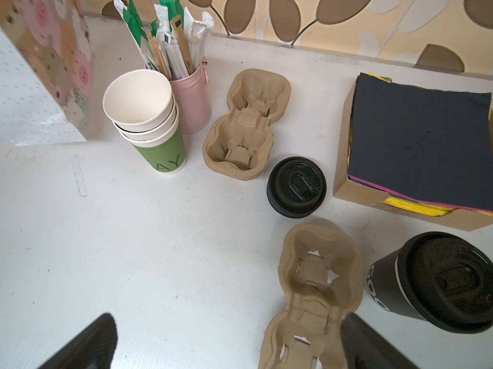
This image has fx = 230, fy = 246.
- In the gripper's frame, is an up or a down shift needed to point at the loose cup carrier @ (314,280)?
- Down.
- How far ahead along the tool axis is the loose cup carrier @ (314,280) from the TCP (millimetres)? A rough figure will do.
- About 181 millimetres.
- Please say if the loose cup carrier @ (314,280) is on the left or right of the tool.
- Right.
